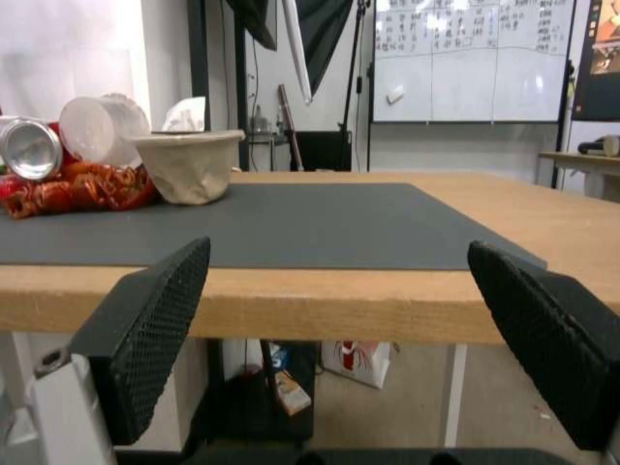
- viewer distance to the spot at [510, 425]: 123 centimetres
- the spot at [245, 220] range from camera: 36 centimetres
- the spot at [367, 245] depth estimate: 27 centimetres
- distance the spot at [510, 425] to the spot at [245, 220]: 134 centimetres
- the spot at [245, 93] camera distance: 147 centimetres
- the spot at [172, 186]–the spot at [367, 245] distance: 26 centimetres
